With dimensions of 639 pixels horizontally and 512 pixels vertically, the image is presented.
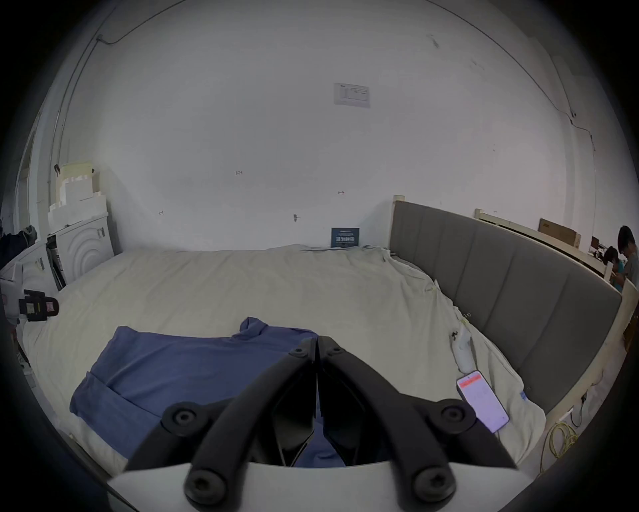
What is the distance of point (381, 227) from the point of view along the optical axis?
117.7cm

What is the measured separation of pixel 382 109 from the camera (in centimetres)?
90.4

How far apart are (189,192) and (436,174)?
1648 millimetres

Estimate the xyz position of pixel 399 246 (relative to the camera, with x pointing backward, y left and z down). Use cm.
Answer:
(-94.5, -42.4, -5.5)

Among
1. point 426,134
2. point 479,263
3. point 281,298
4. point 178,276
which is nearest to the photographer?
point 479,263

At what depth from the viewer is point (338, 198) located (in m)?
1.096

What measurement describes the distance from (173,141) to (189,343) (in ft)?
4.136

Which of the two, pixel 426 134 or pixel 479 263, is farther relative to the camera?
pixel 426 134

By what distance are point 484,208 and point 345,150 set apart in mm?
1269

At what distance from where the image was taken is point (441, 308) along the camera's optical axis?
1.637 ft

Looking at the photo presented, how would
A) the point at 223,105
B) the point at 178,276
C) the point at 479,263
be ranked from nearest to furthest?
the point at 479,263 < the point at 178,276 < the point at 223,105

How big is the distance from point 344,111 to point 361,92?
18.5 centimetres

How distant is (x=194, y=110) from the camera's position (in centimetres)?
79.4

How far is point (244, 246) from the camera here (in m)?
1.144

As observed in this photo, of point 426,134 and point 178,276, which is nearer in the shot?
point 178,276

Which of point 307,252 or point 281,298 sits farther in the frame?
point 307,252

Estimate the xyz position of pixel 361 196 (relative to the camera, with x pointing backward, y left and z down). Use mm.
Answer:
(-1100, -252, -366)

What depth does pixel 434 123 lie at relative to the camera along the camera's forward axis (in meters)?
0.931

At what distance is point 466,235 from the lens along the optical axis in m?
0.478

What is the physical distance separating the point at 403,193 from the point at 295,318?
3.383 ft

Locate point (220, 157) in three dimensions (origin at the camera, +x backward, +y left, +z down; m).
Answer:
(-0.942, 0.602, -0.600)

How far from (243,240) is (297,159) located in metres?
0.590

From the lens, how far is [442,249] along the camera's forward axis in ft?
1.980
